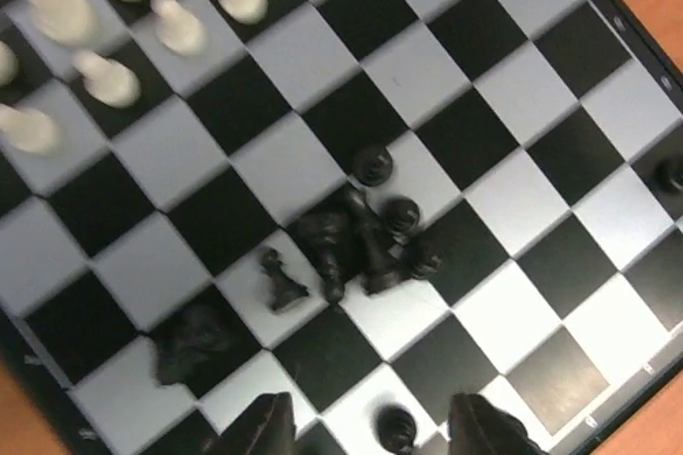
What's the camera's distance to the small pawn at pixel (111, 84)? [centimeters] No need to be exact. Maybe 19 cm.
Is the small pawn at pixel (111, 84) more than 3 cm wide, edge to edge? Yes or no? no
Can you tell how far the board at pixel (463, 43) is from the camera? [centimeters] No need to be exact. Maybe 21 cm.
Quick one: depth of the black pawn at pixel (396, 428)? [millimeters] About 190 mm.
